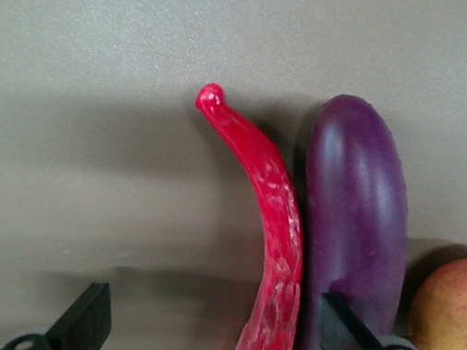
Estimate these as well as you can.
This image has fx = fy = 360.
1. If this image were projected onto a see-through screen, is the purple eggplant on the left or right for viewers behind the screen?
left
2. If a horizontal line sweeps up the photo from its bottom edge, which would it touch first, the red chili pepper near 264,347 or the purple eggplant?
the red chili pepper
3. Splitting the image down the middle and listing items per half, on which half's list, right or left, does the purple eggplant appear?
right
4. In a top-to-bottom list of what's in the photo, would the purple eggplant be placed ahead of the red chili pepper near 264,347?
yes
